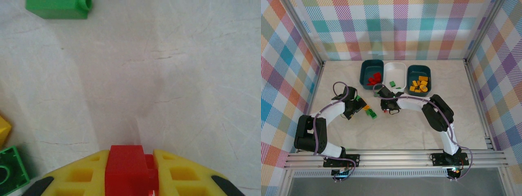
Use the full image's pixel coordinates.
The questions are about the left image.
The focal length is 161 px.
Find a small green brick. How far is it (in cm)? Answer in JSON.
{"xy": [59, 8], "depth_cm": 9.9}
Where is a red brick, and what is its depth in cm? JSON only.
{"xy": [124, 169], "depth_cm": 7.1}
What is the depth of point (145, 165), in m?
0.07
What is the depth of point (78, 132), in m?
0.12
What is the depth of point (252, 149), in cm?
8.9
